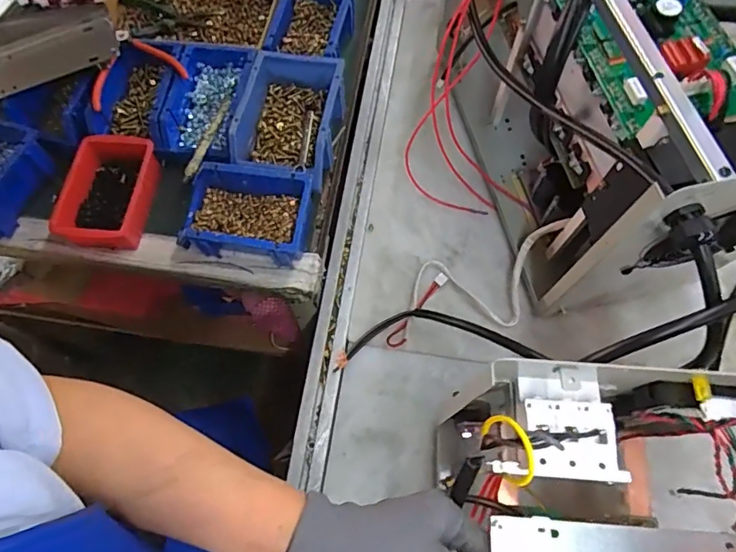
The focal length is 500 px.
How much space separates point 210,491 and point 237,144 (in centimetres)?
44.2

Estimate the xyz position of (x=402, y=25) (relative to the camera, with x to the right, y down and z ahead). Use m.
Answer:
(0.056, -0.410, 0.810)

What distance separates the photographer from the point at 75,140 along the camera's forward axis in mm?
665

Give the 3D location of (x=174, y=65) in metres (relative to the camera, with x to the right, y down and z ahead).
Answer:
(-0.252, -0.274, 0.638)

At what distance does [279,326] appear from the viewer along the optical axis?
83.0 cm

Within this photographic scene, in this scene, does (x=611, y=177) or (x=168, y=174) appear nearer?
(x=611, y=177)

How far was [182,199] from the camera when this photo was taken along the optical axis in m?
0.65

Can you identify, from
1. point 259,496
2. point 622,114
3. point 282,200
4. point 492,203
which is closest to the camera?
point 259,496

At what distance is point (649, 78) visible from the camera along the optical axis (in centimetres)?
38.4

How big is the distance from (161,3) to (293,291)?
510 mm

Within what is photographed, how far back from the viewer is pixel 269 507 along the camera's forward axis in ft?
0.99

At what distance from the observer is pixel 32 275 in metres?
0.93

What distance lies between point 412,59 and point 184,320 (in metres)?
0.62

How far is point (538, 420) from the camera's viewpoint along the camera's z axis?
1.069ft

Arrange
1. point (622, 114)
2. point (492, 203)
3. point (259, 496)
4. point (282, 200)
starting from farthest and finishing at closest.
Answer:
point (492, 203)
point (282, 200)
point (622, 114)
point (259, 496)

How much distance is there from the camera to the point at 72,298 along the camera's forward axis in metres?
0.98

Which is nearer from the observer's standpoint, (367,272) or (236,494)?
(236,494)

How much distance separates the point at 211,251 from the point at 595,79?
1.504ft

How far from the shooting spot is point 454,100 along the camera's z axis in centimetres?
72.0

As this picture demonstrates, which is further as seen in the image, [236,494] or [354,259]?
[354,259]

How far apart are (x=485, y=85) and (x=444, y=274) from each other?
275 mm

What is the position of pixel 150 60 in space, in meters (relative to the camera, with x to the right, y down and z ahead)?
(-0.302, -0.299, 0.678)

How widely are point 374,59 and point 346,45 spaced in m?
0.05
